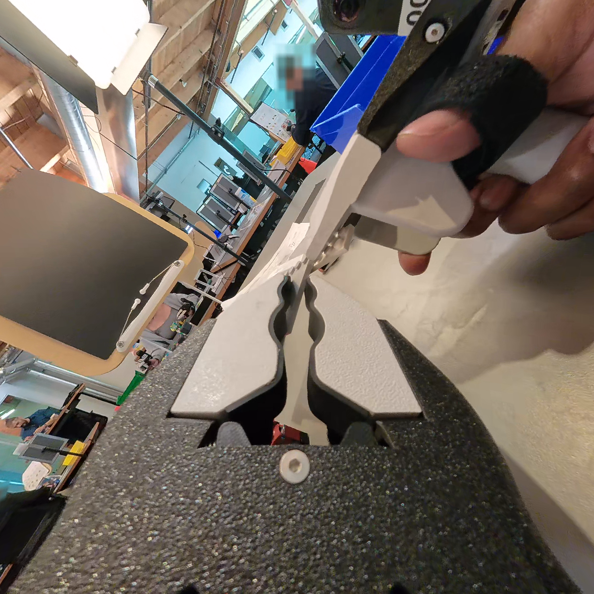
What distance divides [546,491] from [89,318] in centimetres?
62.8

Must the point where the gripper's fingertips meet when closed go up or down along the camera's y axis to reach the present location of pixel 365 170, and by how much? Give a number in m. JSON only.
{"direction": "up", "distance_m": 0.042}

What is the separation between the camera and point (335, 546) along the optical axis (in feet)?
0.131

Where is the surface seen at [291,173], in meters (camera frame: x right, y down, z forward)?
(-0.047, -1.063, 2.144)

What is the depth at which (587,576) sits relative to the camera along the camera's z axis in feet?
0.277

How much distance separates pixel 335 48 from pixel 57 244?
178.6 cm

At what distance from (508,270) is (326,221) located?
0.131 metres

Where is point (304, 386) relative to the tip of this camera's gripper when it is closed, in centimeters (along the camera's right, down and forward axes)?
(0.8, 10.0, 10.6)

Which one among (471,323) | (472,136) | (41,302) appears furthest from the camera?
(41,302)

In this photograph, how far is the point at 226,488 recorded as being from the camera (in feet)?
0.153

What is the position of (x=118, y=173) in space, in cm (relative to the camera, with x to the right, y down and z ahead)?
(-322.2, -224.2, 451.0)

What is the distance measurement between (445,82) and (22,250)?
2.325 ft

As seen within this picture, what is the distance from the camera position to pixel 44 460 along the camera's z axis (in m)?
2.704

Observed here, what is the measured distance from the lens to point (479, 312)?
0.159 meters

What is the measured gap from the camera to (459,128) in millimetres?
86

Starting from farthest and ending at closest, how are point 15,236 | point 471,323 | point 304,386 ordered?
point 15,236 > point 304,386 > point 471,323

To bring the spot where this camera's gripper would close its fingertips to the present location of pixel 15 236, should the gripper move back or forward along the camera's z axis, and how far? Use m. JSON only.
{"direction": "forward", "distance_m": 0.351}

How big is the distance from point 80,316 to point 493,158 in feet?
2.051

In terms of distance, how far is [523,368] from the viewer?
0.127 m

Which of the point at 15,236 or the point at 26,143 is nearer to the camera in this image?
the point at 15,236

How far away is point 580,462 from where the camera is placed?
0.321ft

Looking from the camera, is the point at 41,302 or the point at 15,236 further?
the point at 15,236

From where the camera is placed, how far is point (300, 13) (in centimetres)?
491.1

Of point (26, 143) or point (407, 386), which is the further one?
point (26, 143)

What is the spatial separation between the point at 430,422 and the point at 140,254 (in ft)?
1.974

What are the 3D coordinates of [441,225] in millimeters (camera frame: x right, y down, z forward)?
(60, -30, 104)

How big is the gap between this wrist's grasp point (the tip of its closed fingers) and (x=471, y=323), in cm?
11.6
